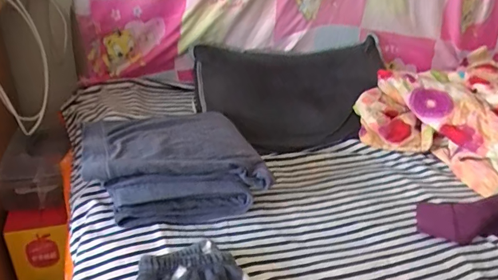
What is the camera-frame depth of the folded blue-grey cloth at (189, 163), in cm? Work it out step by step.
Opposite edges: (83, 178), (265, 164)
Actual size across the view ≈ 35.6 cm
Size in the image = √((265 − 83)² + (178 − 164)²) = 183 px
Focal length ≈ 410 px
Depth = focal length × actual size / size in the image = 410 × 35.6 / 183 = 79.8 cm
